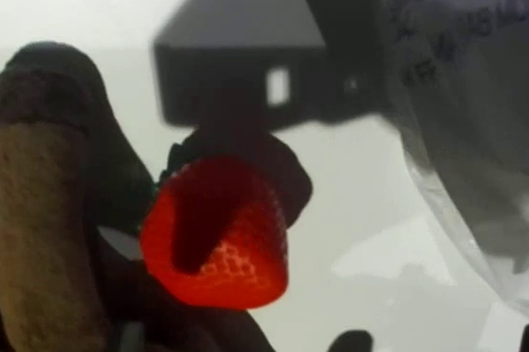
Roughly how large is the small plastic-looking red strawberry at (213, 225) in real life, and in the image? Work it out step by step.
Actual span: about 4.3 cm
Edges: (213, 157), (213, 307)
Apparent span = 307 - 157 = 150 px
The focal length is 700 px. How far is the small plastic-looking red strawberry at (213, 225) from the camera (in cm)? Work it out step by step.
Depth = focal length * actual span / apparent span = 700 * 4.3 / 150 = 20.1 cm
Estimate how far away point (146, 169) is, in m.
0.221
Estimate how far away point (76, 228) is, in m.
0.185
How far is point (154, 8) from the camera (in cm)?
18.8
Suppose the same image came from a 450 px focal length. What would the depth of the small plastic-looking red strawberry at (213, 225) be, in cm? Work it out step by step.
Depth = focal length * actual span / apparent span = 450 * 4.3 / 150 = 12.9 cm
